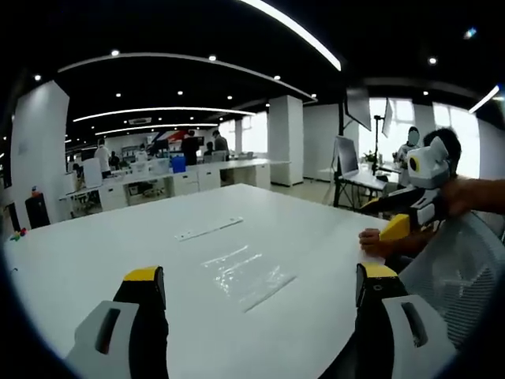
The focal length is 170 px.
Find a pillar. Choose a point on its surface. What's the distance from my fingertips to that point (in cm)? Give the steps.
Where the fingertips would meet: pixel (254, 254), depth ≈ 12.4 cm
Pillar: pixel (286, 137), depth ≈ 454.4 cm
Forward = object depth - fingertip depth = 454.4 - 12.4 = 442.0 cm
Right of the fingertips ≈ 81.4 cm
Down from the fingertips ≈ -153.2 cm
Total distance = √(forward² + right² + down²) = √(442.0² + 81.4² + (-153.2)²) = 474.8 cm
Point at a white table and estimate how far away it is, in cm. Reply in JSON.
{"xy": [118, 245], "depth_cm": 46.4}
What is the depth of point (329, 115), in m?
4.406
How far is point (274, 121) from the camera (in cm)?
471.1
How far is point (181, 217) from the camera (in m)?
0.763
